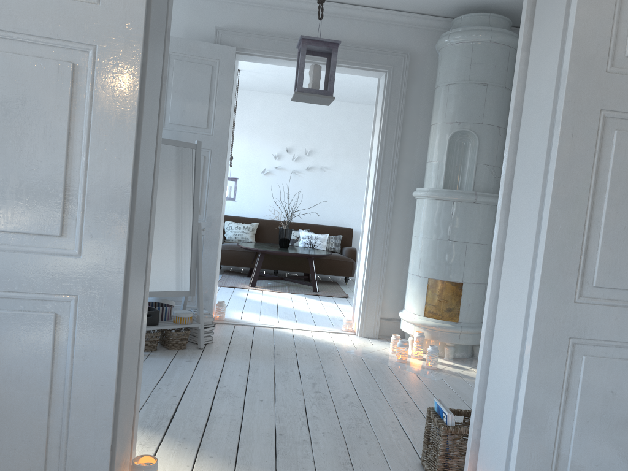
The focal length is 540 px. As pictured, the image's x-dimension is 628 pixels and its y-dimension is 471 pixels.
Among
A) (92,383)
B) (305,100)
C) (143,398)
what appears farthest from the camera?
(305,100)

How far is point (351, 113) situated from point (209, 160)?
4587mm

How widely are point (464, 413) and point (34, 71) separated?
2113mm

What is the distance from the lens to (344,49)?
461cm

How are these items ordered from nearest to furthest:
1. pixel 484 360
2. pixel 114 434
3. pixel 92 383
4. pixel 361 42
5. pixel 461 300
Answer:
pixel 92 383 → pixel 114 434 → pixel 484 360 → pixel 461 300 → pixel 361 42

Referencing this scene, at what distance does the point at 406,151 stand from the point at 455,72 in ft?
2.59

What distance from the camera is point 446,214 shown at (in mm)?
4259

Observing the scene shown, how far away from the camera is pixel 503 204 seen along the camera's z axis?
205 centimetres

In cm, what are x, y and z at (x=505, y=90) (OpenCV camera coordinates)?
(150, -122, 426)

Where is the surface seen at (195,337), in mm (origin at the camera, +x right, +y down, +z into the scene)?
(-880, 683, 4033)

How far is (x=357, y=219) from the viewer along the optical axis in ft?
28.9

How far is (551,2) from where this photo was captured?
5.99 ft

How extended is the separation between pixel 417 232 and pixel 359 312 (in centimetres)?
91

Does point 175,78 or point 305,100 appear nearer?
point 305,100

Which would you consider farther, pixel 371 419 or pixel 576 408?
pixel 371 419

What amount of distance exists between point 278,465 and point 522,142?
63.5 inches

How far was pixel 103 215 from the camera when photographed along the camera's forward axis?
1.58 meters

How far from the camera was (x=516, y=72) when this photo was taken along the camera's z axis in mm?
2028

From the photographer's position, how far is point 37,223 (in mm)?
1545

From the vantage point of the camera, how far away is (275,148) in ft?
28.2

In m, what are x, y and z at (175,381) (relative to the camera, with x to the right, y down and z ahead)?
(-0.81, 0.80, 3.20)

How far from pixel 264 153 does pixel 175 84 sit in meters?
4.19

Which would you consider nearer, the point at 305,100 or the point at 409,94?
the point at 305,100
